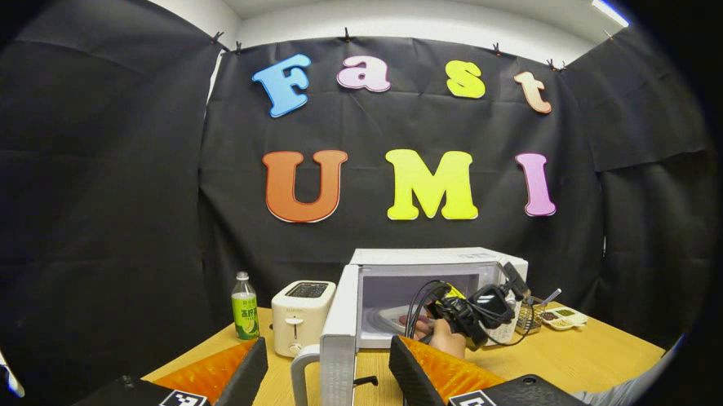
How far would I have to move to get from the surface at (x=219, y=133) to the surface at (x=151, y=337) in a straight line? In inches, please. Close to 35.9 in.
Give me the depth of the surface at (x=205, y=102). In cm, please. 87.3 cm, roughly.
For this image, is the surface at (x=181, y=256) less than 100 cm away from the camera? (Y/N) Y
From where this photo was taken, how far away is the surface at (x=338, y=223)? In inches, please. Around 35.4 in.
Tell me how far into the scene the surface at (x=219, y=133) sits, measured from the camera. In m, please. Depth: 0.916 m.
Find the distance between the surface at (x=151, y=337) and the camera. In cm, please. 52.0 cm, roughly.
